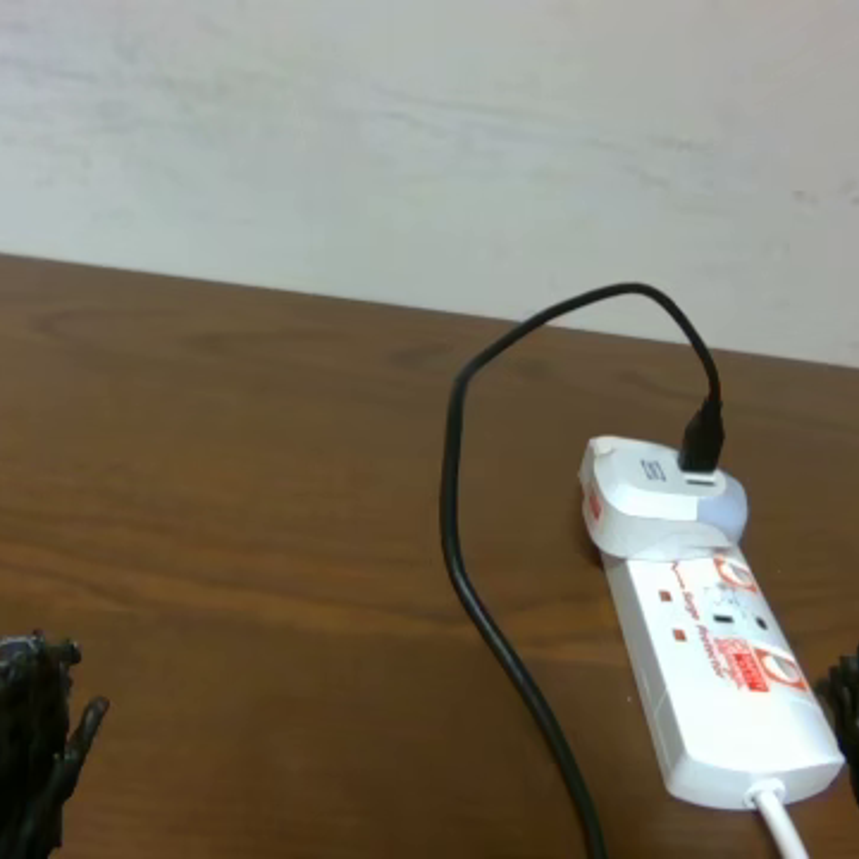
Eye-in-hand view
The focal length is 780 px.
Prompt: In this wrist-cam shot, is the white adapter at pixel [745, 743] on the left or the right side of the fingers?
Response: The answer is right.

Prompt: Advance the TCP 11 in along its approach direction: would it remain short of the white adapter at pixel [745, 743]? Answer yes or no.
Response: no

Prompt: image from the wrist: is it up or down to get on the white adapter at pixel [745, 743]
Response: Shift down, then it points at the white adapter at pixel [745, 743].

